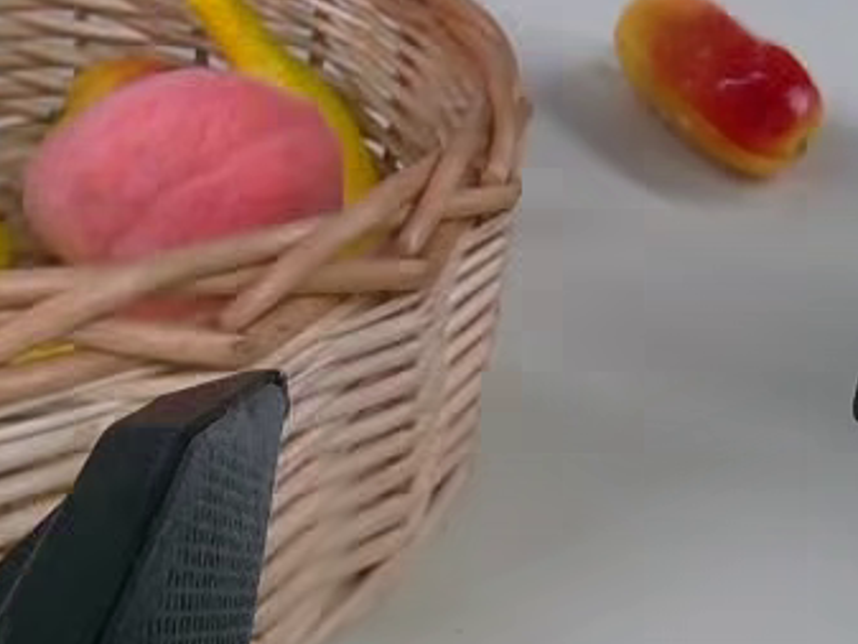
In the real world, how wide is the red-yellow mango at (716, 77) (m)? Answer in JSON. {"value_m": 0.047}
